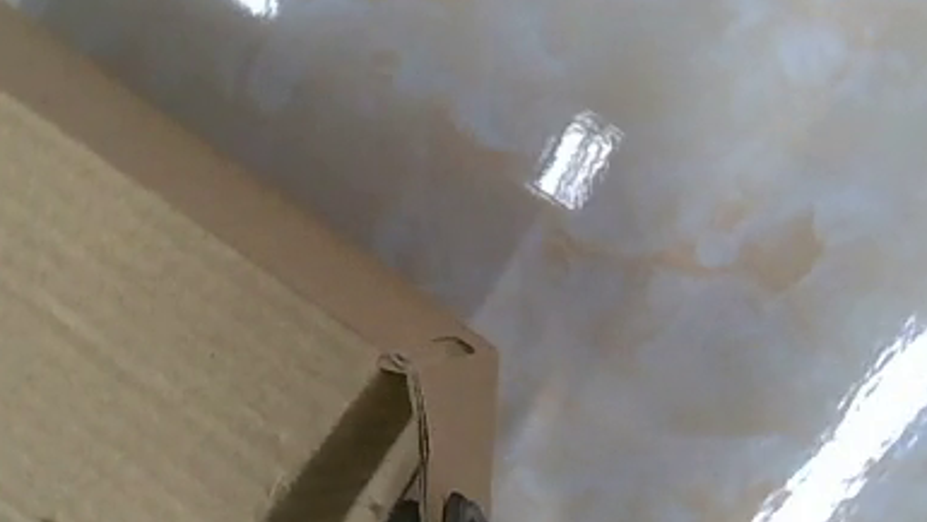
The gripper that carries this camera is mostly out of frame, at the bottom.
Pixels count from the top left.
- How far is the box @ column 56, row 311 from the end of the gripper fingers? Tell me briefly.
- The fingertips are 0.064 m from the box.
